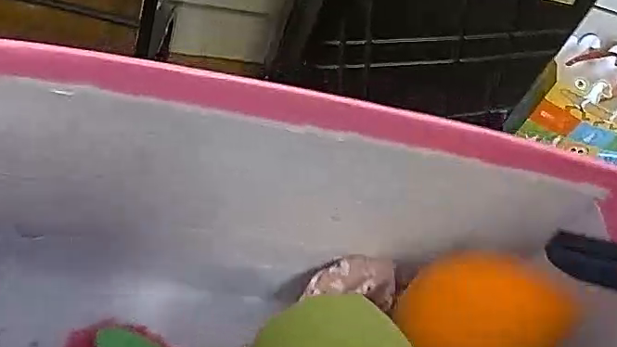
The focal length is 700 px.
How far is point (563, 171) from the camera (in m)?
0.196
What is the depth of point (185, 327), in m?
0.236
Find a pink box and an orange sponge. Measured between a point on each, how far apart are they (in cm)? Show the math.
Pink box: pixel (191, 196), depth ≈ 20.0 cm
Orange sponge: pixel (490, 313), depth ≈ 20.9 cm
Gap in the image plane ≈ 9.7 cm
Depth gap = 20.9 − 20.0 = 0.9 cm
Total distance = √(gap in the image plane² + depth gap²) = √(9.7² + 0.9²) = 9.7 cm
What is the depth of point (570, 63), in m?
1.195
